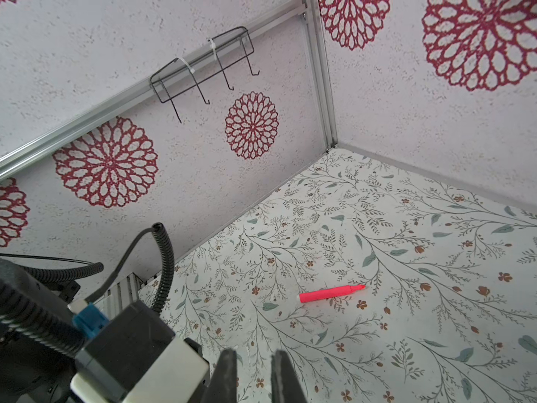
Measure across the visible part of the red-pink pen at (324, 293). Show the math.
Real size: about 12.0 cm
Edge pixels: (299, 298), (365, 287)
Apparent size = sqrt((365 - 299)^2 + (298 - 287)^2) = 67 px
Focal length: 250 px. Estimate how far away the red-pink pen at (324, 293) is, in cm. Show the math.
Depth = focal length * real size / apparent size = 250 * 12.0 / 67 = 44.8 cm
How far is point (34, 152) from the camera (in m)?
0.493
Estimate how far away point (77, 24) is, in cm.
46.4
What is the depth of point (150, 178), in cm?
64.1
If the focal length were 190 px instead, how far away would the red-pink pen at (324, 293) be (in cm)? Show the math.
Depth = focal length * real size / apparent size = 190 * 12.0 / 67 = 34.0 cm
